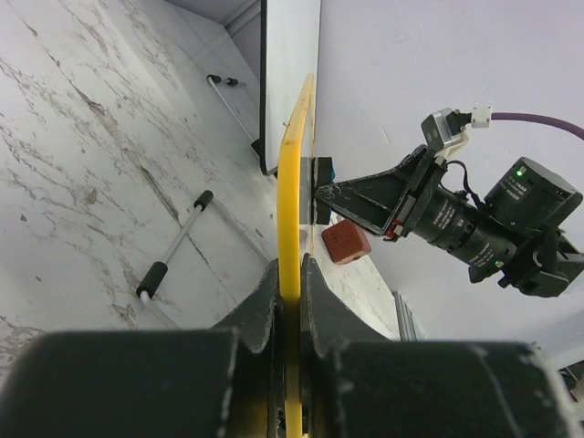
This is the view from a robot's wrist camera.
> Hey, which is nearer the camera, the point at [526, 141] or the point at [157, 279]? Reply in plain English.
The point at [157, 279].
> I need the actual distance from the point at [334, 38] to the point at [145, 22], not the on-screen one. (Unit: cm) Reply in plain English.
About 42.7 centimetres apart.
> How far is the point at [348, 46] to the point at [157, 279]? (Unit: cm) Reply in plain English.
roughly 65.9 centimetres
